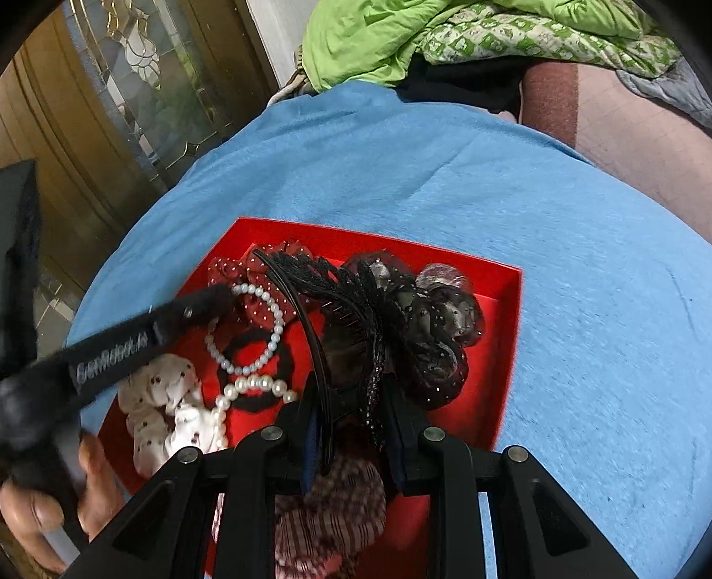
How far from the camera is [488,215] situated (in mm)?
231

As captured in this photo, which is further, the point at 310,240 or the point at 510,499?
the point at 310,240

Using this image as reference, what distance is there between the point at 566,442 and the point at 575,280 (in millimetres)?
128

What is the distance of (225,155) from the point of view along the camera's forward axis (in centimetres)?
39.6

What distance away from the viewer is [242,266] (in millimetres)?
198

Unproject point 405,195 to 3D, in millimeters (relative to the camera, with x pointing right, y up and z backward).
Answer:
(49, 92, -260)

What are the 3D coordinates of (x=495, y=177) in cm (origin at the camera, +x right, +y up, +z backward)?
(15.4, 12.6, -26.6)

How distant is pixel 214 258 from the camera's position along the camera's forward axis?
204 millimetres

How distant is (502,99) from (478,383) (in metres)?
0.510

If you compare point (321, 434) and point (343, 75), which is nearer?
point (321, 434)

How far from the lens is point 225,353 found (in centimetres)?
17.5

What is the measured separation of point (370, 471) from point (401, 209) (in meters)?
0.214

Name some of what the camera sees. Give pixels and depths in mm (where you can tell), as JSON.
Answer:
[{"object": "glass-panelled door", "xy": [140, 83]}, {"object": "blue cloth", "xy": [603, 334]}, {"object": "striped scrunchie", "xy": [326, 516], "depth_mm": 85}, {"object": "white dotted scrunchie", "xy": [163, 399], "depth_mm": 139}, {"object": "pearls", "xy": [262, 330], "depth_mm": 182}, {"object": "red box", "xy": [504, 321], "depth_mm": 158}]

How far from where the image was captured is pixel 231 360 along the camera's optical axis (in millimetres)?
173

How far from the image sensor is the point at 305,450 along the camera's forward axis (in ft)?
0.229

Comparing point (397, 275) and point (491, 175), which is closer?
point (397, 275)

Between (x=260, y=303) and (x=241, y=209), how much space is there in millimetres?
172

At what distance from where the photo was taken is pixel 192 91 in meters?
0.604
